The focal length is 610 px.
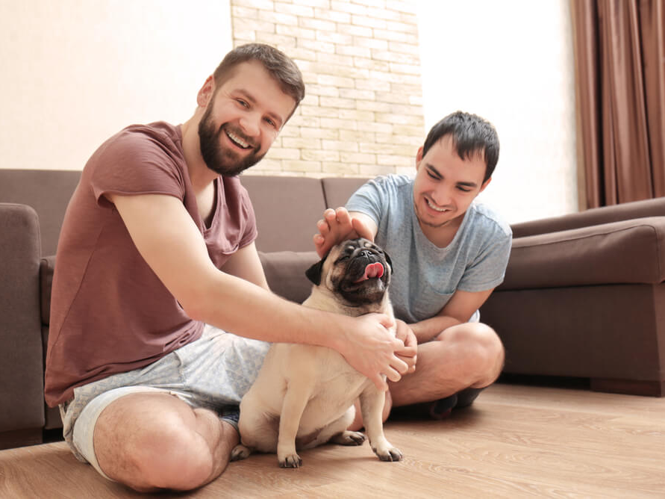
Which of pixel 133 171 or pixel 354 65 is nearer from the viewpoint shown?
pixel 133 171

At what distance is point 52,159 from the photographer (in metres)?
3.41

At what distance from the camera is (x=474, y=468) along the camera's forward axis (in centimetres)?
134

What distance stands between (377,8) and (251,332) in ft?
12.4

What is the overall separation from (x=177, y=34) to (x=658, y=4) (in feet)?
11.6

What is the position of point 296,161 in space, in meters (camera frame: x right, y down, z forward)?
(-0.24, -0.59, 4.09)

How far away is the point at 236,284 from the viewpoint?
4.25 feet

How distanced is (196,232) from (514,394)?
1.59 m

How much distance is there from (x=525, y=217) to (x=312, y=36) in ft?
7.63

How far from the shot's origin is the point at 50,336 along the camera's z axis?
1470 millimetres

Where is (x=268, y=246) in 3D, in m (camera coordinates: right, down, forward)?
(-0.34, -0.01, 3.24)

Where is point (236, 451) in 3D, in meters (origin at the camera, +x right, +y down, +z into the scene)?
(-0.24, 0.51, 1.55)

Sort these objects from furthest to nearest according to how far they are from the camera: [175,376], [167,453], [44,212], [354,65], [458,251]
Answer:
[354,65], [44,212], [458,251], [175,376], [167,453]

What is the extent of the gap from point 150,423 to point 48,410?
95cm

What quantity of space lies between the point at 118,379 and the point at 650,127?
15.2 ft

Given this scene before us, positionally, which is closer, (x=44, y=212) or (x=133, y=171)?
(x=133, y=171)

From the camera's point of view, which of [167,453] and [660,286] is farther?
[660,286]

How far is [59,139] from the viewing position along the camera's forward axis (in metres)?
3.43

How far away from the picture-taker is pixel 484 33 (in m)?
5.11

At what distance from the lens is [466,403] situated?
204 cm

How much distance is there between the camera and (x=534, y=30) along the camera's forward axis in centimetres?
530

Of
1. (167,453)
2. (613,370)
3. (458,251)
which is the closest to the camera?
(167,453)

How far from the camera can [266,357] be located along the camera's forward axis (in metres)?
1.58
